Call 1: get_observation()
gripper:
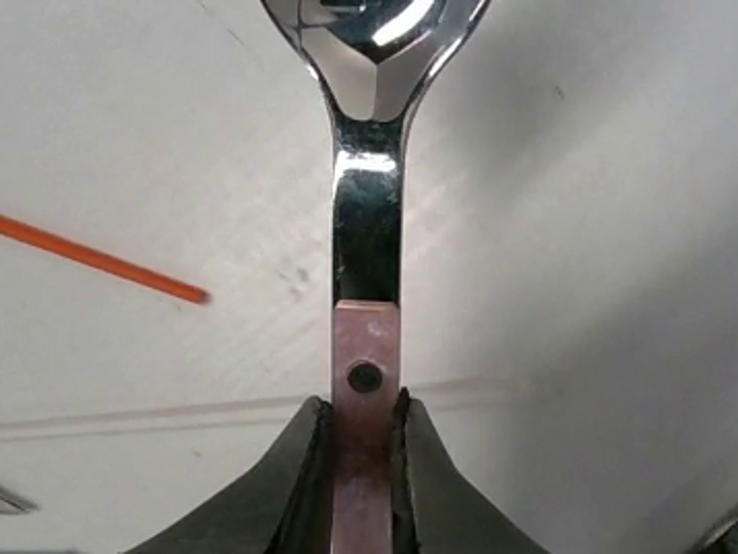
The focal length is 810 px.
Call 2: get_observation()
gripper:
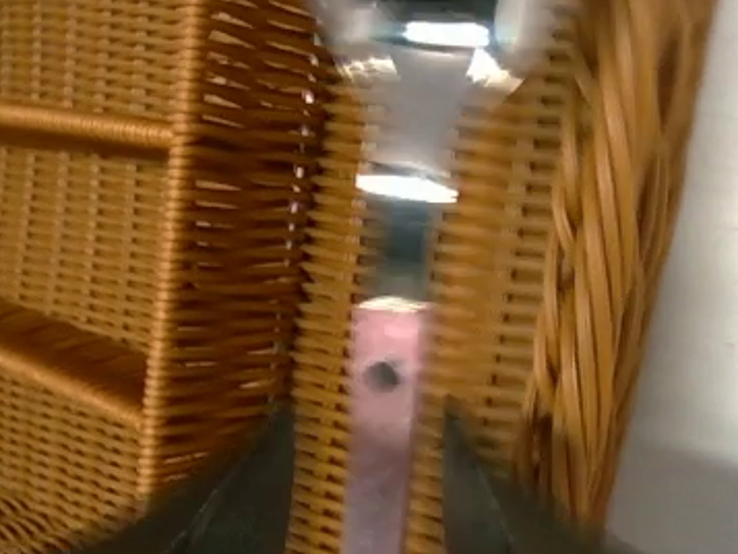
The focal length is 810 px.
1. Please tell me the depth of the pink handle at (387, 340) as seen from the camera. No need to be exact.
Close to 0.13 m.
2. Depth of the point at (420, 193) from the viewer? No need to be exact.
Depth: 0.13 m.
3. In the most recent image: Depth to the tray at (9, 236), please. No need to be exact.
The camera is 0.40 m from the tray at (9, 236).
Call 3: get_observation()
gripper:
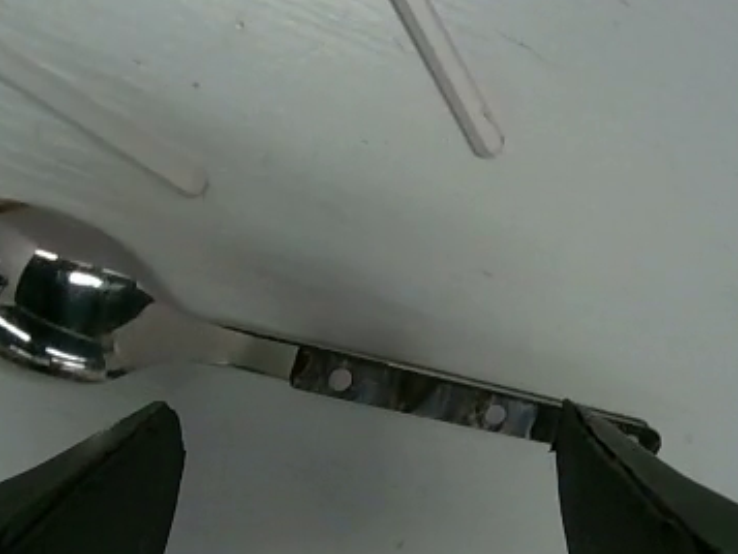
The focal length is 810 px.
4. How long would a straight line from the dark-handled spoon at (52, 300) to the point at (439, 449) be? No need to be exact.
Around 0.11 m, point to point.
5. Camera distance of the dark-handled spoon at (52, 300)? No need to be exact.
Approximately 0.20 m.
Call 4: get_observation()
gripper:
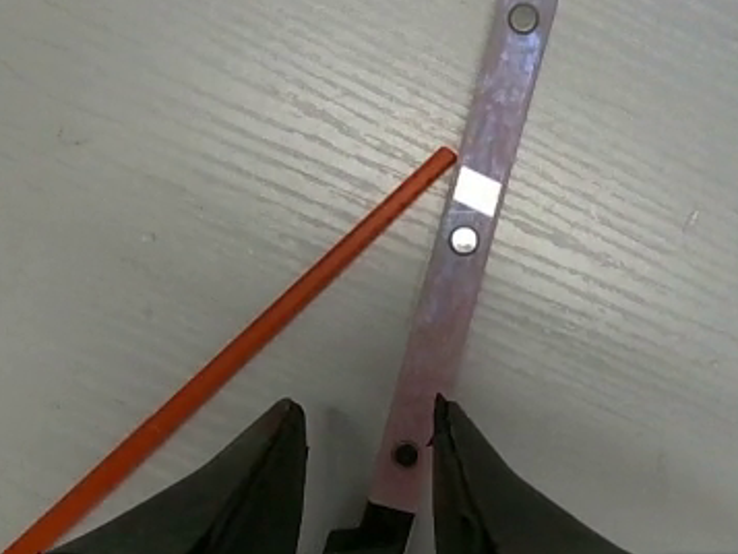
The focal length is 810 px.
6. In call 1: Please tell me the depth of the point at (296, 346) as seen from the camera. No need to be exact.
The camera is 0.25 m from the point at (296, 346).
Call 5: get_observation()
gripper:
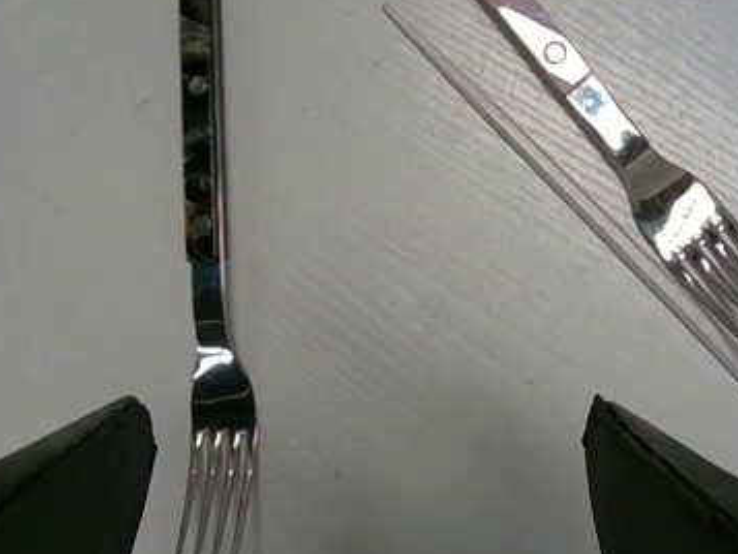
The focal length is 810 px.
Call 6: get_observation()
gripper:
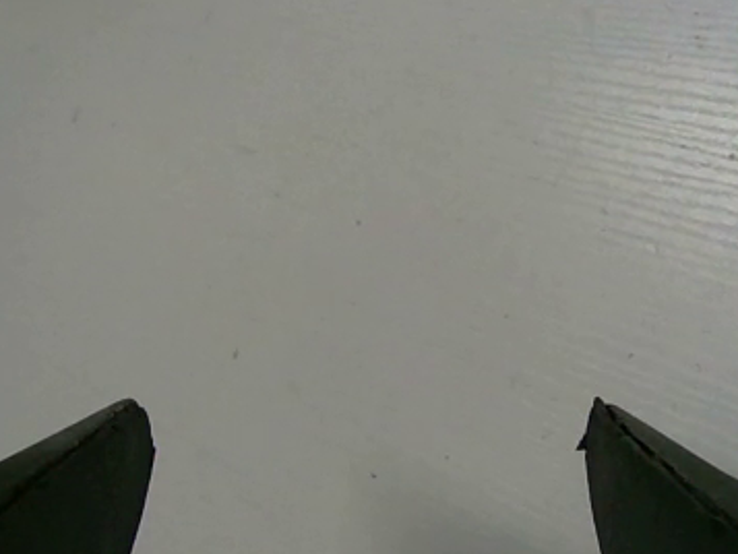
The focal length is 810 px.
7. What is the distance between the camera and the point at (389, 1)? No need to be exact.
Somewhere near 0.29 m.
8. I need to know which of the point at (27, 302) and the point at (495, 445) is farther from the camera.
The point at (27, 302) is more distant.
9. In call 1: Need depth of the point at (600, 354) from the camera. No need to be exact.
About 0.23 m from the camera.
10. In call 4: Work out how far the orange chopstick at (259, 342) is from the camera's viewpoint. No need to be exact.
Estimated at 0.18 m.
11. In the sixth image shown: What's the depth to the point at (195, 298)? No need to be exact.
The depth is 0.32 m.
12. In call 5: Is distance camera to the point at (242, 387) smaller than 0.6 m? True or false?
true
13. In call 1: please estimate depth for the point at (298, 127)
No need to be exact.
0.24 m.
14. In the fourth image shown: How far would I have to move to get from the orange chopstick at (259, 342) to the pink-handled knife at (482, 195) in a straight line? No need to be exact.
About 0.06 m.
